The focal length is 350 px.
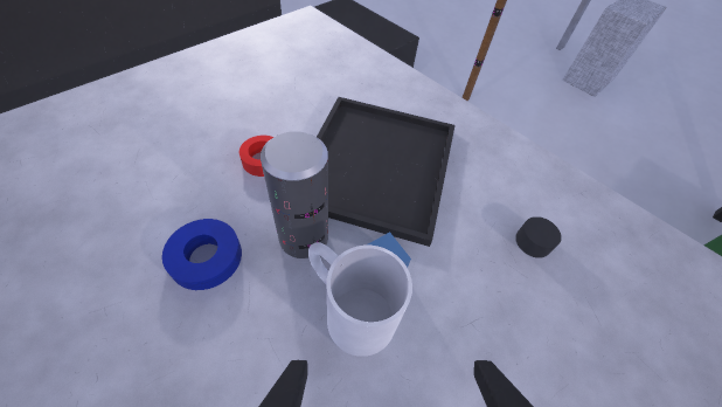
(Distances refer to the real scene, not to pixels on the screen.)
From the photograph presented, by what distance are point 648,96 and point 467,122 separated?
2.38 metres

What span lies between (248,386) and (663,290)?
43.1 cm

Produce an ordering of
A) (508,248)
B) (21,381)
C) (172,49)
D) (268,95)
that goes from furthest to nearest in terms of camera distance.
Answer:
(172,49)
(268,95)
(508,248)
(21,381)

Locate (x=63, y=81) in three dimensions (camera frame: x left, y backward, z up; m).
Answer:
(0.502, -0.596, 0.206)

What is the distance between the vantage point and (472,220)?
41.6cm

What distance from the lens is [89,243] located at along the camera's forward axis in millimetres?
364

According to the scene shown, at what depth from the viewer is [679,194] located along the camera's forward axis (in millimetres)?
1702

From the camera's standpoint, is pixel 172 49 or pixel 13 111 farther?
pixel 172 49

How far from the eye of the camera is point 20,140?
43.9 cm

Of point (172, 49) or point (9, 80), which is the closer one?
point (9, 80)

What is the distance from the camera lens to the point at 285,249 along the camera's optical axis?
0.36m

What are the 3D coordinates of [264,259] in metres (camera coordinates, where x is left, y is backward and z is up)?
(0.100, -0.368, -0.058)

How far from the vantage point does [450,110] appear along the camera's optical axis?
0.54m

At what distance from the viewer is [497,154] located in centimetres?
48.5

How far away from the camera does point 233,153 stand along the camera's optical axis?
452mm

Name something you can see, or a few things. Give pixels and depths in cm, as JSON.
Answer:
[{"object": "can", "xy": [297, 190], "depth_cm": 27.5}, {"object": "tray", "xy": [386, 168], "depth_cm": 45.1}, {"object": "mug", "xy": [362, 295], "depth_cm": 34.7}, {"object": "cap", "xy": [537, 236], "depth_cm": 38.1}]

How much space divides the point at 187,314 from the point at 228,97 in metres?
0.32

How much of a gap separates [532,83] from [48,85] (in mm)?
2300
